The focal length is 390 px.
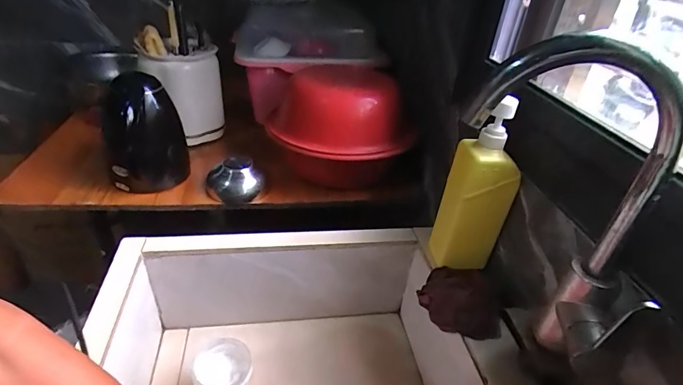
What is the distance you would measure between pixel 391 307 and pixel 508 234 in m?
0.264

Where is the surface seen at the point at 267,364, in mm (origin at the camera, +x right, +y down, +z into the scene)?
(-131, 306, 702)

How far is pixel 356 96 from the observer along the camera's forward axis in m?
0.724

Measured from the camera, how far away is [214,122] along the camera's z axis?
3.282 feet

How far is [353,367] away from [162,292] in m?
0.358

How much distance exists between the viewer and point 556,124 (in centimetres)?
46.0

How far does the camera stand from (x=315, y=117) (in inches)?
31.08

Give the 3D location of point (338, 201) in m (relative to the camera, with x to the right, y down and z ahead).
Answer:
(-0.006, 0.019, 0.801)

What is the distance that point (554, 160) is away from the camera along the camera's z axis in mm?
499

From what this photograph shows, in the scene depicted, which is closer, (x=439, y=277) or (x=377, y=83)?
(x=439, y=277)

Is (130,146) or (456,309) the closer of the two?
(456,309)

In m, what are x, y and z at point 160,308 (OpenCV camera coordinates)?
(-0.309, 0.198, 0.671)

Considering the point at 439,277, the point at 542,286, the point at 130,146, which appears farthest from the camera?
the point at 130,146

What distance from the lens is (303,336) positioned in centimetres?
72.7

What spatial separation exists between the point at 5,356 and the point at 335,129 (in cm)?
60.5

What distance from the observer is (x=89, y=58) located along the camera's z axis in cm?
119.7

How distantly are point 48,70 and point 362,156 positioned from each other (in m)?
1.102

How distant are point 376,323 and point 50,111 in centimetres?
122.0

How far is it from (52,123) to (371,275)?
3.836 feet

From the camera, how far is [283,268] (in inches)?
26.35

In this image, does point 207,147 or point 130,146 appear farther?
point 207,147

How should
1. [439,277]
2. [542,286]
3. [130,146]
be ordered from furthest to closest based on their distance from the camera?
[130,146]
[439,277]
[542,286]

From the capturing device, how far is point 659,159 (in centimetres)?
33.5
